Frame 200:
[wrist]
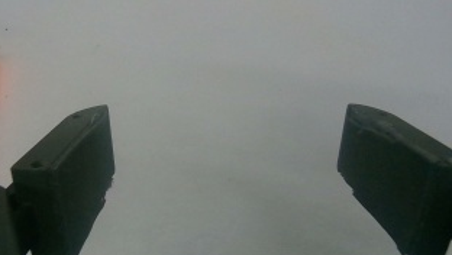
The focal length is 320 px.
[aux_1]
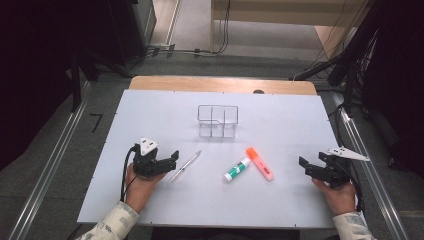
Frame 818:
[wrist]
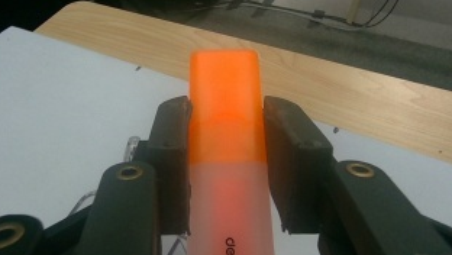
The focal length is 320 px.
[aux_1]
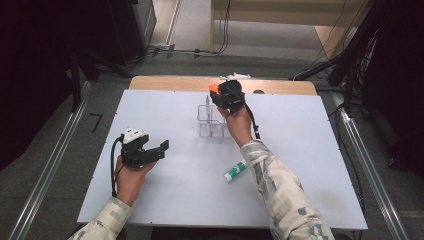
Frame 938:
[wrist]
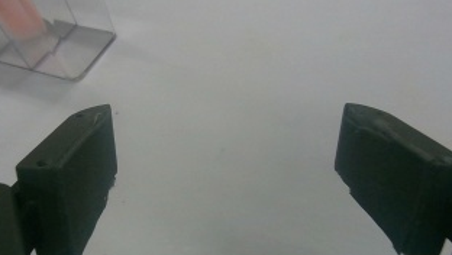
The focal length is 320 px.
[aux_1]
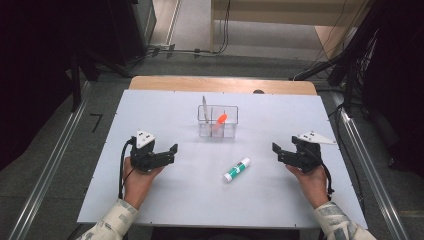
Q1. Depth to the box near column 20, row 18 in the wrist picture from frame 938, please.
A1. Depth: 18.0 centimetres.

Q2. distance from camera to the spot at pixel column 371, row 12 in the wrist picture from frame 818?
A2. Estimated at 148.0 centimetres.

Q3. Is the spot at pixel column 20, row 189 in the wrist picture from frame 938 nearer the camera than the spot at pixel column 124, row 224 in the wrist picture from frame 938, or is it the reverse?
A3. The spot at pixel column 20, row 189 in the wrist picture from frame 938.

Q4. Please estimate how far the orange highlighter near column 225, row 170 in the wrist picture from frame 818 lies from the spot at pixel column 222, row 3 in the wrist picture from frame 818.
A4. Just about 162.6 centimetres.

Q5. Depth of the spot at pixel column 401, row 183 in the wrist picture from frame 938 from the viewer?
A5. 7.9 centimetres or so.

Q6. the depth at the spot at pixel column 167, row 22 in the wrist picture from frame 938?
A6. 25.7 centimetres.

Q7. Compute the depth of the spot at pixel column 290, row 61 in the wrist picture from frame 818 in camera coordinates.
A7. Approximately 34.7 centimetres.

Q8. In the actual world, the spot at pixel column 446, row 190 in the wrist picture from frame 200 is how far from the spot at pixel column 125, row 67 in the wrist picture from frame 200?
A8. roughly 16.3 centimetres

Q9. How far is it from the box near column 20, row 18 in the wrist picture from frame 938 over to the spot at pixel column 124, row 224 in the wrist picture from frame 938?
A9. Best guess: 13.7 centimetres.

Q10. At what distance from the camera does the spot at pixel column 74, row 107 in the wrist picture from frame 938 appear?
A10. The spot at pixel column 74, row 107 in the wrist picture from frame 938 sits about 20.6 centimetres away.

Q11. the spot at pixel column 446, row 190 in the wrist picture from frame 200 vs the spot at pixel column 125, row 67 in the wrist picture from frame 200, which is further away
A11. The spot at pixel column 125, row 67 in the wrist picture from frame 200, I'd say.

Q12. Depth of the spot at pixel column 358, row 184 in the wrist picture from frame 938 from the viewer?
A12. About 9.5 centimetres from the camera.

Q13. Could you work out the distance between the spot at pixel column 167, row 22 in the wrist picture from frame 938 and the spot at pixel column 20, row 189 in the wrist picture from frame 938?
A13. I'd say 21.7 centimetres.

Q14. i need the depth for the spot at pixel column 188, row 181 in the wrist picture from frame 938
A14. Close to 17.2 centimetres.

